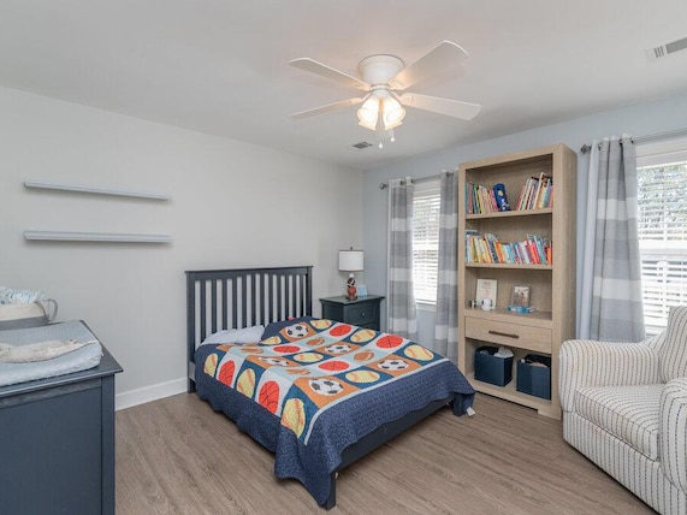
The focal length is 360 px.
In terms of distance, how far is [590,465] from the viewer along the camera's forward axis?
2037mm

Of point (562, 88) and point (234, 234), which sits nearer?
point (562, 88)

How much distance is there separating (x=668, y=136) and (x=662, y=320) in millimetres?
1316

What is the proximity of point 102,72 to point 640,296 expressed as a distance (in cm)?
387

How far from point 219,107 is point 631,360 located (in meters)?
3.29

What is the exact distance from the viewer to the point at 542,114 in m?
2.78

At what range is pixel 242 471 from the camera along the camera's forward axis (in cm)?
208

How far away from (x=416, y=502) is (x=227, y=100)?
2749mm

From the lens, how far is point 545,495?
181 cm

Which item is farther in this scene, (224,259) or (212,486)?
(224,259)

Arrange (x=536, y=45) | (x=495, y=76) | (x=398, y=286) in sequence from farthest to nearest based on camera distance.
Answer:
(x=398, y=286)
(x=495, y=76)
(x=536, y=45)

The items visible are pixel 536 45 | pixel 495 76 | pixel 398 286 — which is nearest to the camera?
pixel 536 45

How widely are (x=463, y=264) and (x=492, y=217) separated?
490 mm

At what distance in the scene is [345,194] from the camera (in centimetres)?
449

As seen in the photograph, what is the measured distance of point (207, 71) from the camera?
7.14ft

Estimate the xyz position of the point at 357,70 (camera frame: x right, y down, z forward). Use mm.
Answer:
(86, -1076, 2057)

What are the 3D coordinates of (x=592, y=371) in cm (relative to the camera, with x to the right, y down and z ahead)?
(155, 71, 216)

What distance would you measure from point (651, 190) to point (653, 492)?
2007mm

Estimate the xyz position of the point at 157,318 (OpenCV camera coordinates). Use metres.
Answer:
(-1.55, 0.51, 3.06)

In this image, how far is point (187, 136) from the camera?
320 centimetres

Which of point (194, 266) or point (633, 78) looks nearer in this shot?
point (633, 78)

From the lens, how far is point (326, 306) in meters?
4.04

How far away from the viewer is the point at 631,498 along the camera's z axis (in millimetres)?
1751
